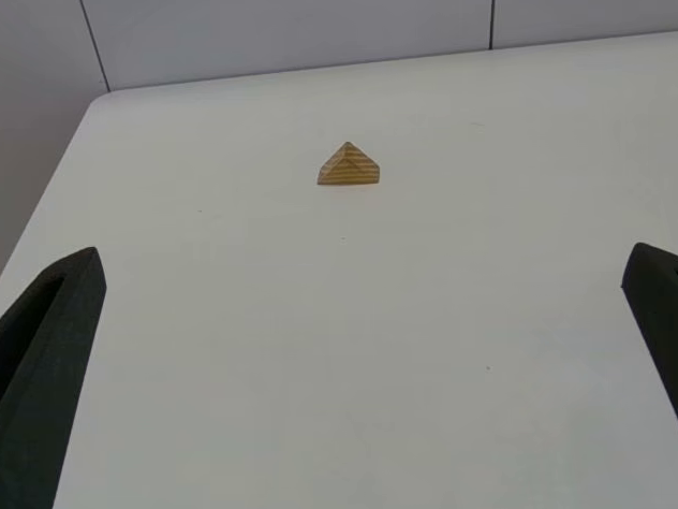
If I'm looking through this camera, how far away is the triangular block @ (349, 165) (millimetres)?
I'd estimate 546 millimetres.

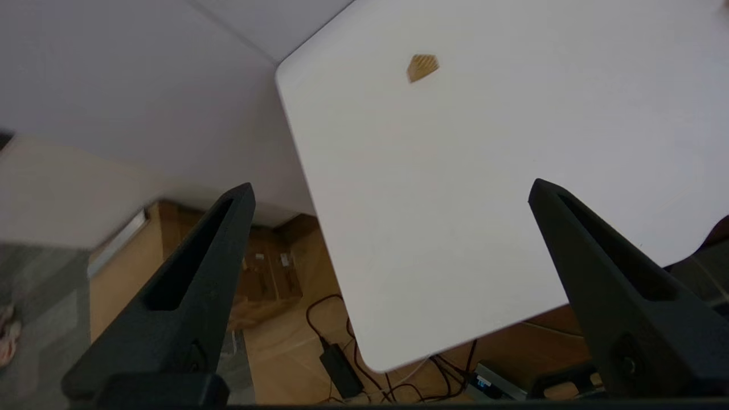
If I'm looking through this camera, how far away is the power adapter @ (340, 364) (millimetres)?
I'd estimate 1343 millimetres.

